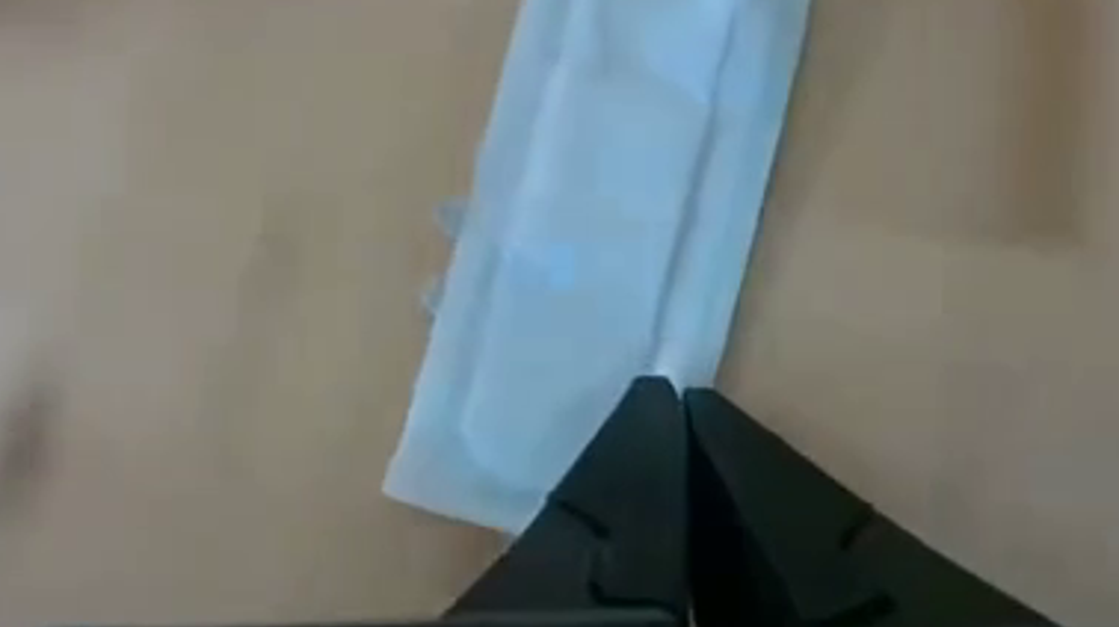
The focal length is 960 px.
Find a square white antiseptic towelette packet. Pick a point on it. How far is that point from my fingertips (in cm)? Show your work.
Where the fingertips would meet: pixel (695, 430), depth ≈ 11.0 cm
Square white antiseptic towelette packet: pixel (634, 131), depth ≈ 9.7 cm
Ahead = object depth − fingertip depth = 9.7 − 11.0 = -1.3 cm
Right of the fingertips ≈ -0.7 cm
Down from the fingertips ≈ -3.2 cm
Total distance = √(ahead² + right² + down²) = √((-1.3)² + (-0.7)² + (-3.2)²) = 3.5 cm
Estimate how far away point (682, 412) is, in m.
0.09
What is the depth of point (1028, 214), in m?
0.09
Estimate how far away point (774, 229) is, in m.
0.09
